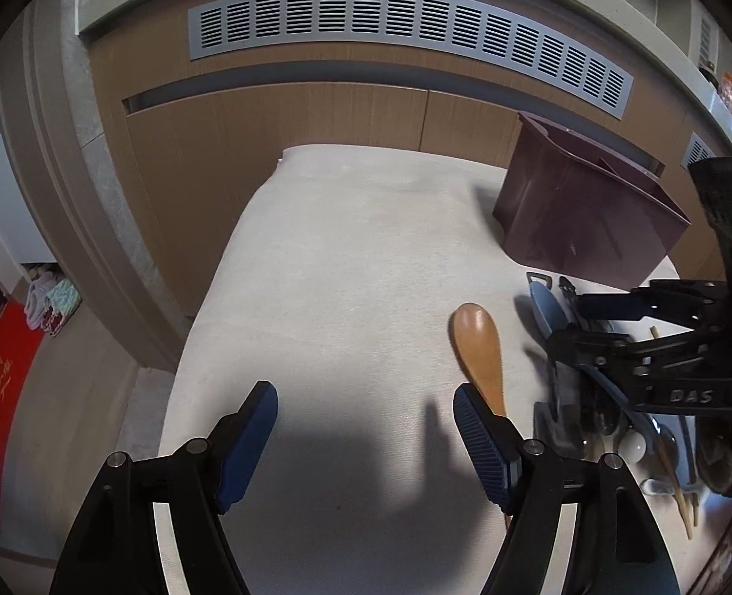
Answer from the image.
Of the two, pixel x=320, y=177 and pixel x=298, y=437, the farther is pixel x=320, y=177.
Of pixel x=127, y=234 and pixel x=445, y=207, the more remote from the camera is pixel x=127, y=234.
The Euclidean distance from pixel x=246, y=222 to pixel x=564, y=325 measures 26 cm.
